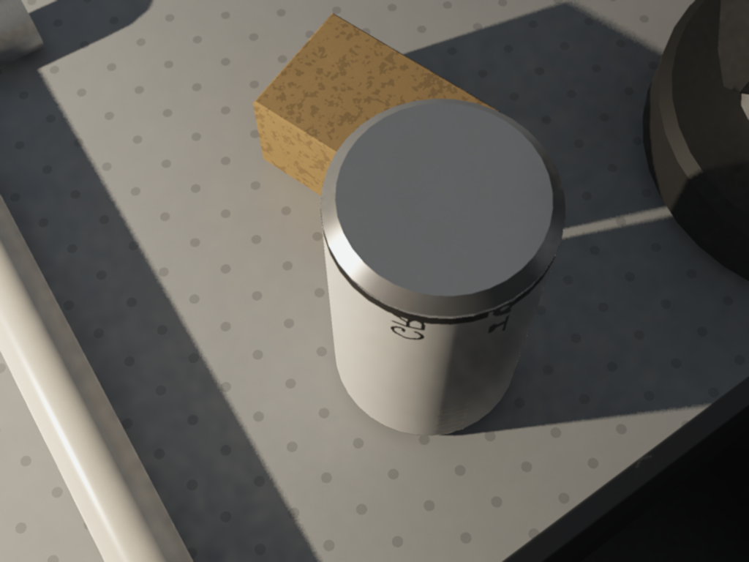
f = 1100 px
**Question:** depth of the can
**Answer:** The distance from the camera to the can comes out to 28.5cm.

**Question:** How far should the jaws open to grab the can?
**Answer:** From the image, the width of the can is estimated at 6.5cm.

